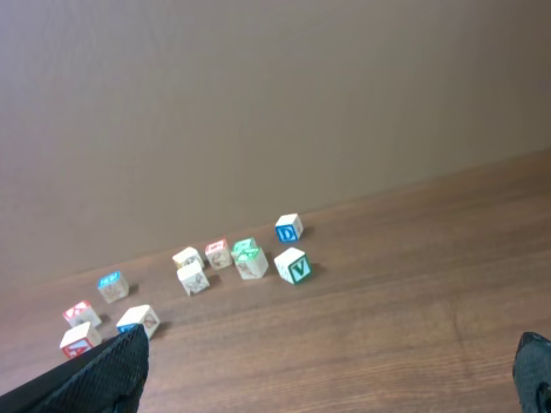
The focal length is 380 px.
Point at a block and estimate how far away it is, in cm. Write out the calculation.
Position in the image: (141, 315)
Endpoints: (123, 316), (158, 323)
Size in pixels = √((158 − 123)² + (323 − 316)²) = 36 px
Physical size ≈ 4.0 cm
Depth = focal length × physical size / size in pixels = 380 × 4.0 / 36 = 42.2 cm
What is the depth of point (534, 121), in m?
0.577
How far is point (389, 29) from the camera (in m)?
0.523
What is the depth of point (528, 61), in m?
0.541
